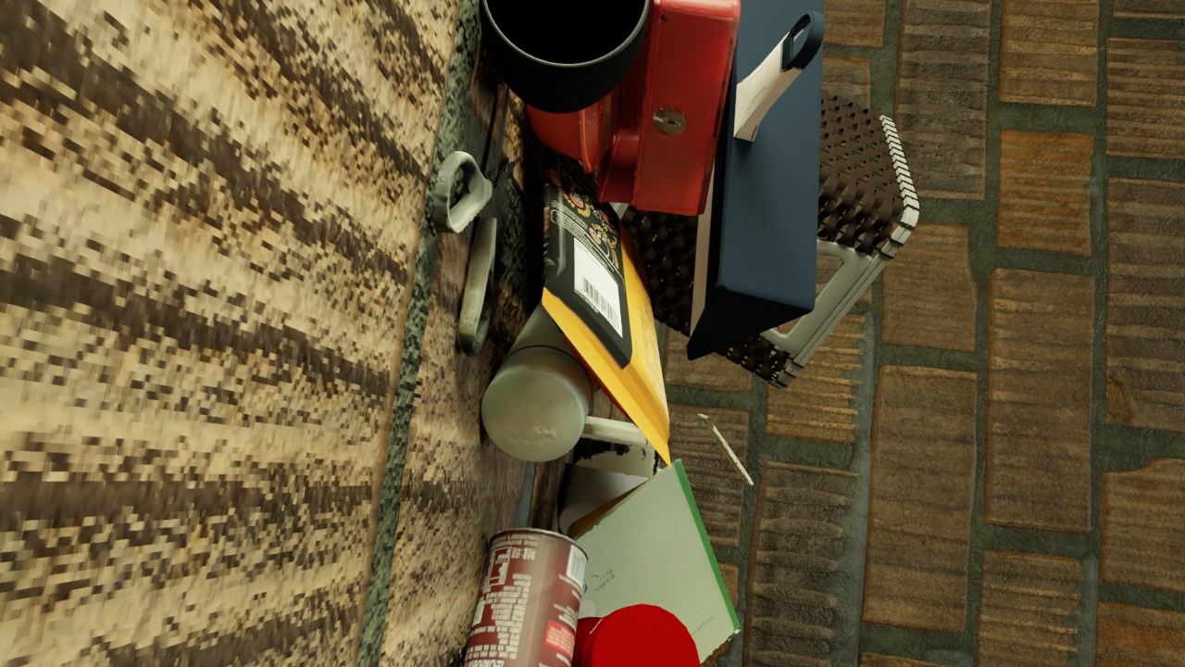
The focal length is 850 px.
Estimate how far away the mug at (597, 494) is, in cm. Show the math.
Edges: (562, 532), (640, 476)
Real size: about 10.6 cm
Size in pixels = sqrt((640 - 562)^2 + (532 - 476)^2) = 96 px
Depth = focal length * real size / size in pixels = 850 * 10.6 / 96 = 93.9 cm
